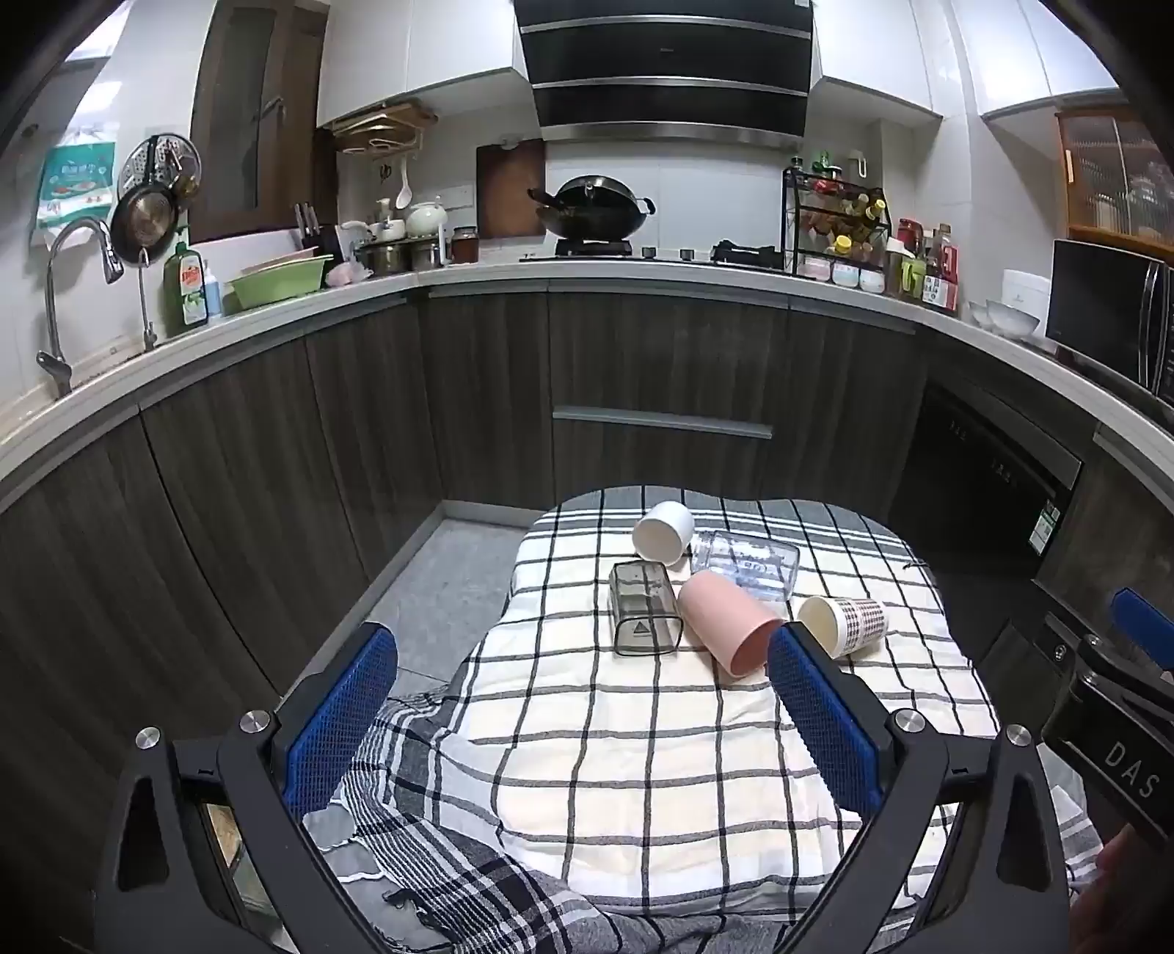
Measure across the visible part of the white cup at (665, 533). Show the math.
Physical size ≈ 6.7 cm
Edge pixels: (645, 514), (684, 552)
Size in the image = √((684 - 645)² + (552 - 514)²) = 54 px
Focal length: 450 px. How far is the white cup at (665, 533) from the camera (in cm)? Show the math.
Distance from the camera = focal length · physical size / size in the image = 450 · 6.7 / 54 = 55.8 cm
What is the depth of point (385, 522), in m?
1.154
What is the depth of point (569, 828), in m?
0.282
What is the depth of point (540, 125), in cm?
114.4
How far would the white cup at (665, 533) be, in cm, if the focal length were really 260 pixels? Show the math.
Distance from the camera = focal length · physical size / size in the image = 260 · 6.7 / 54 = 32.3 cm
